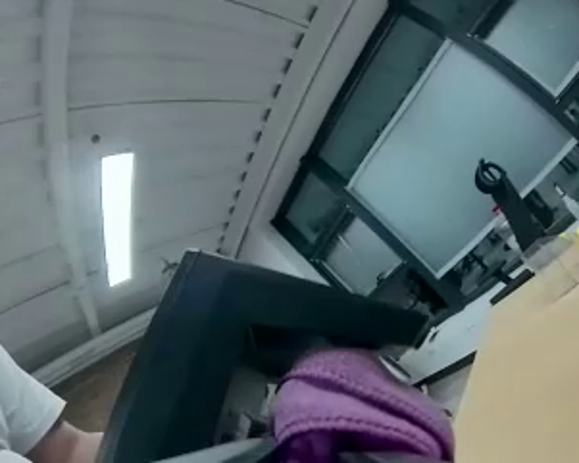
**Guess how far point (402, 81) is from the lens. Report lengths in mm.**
That's 2320 millimeters.

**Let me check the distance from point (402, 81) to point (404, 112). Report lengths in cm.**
They're about 27.6 centimeters apart.

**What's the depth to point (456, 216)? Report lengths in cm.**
About 219.9 centimeters from the camera.

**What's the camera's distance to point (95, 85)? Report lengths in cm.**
About 147.3 centimeters from the camera.

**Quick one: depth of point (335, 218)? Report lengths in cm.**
Its depth is about 293.9 centimeters.

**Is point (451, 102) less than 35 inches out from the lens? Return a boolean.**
False

